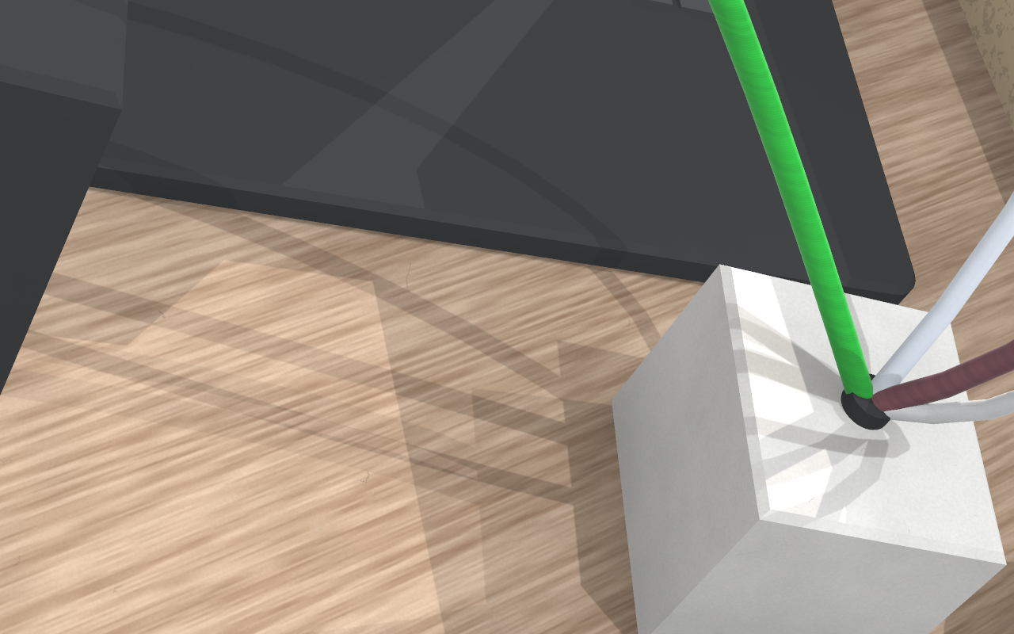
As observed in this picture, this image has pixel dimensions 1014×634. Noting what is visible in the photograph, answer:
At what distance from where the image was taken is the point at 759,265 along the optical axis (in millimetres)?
633

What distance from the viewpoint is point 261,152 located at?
578mm

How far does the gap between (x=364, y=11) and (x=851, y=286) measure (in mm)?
163

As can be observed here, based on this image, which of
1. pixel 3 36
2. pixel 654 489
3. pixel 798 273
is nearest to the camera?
pixel 3 36

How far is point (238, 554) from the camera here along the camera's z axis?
20.35 inches

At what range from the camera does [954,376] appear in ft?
1.685

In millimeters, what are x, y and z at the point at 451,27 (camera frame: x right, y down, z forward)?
(-16, -84, 638)

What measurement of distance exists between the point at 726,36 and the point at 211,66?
0.183m

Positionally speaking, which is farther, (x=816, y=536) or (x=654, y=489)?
(x=654, y=489)

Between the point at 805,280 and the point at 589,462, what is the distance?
0.334ft

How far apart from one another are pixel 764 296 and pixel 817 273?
0.122 ft

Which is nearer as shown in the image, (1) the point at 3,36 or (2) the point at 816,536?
(1) the point at 3,36

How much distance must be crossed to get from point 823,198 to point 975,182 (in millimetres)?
80

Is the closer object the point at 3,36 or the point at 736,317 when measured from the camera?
the point at 3,36

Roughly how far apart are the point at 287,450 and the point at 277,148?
3.46 inches

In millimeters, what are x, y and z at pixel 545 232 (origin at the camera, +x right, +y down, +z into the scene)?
(11, -23, 605)

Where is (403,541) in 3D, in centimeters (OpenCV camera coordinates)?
(-2.5, 5.5, 53.8)

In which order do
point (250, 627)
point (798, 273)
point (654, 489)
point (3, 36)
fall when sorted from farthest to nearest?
1. point (798, 273)
2. point (654, 489)
3. point (250, 627)
4. point (3, 36)

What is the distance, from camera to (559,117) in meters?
0.634

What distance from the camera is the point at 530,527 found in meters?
0.557

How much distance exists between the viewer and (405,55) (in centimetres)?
62.3

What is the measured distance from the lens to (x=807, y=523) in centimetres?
50.6

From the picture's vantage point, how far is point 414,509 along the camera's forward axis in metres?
0.546
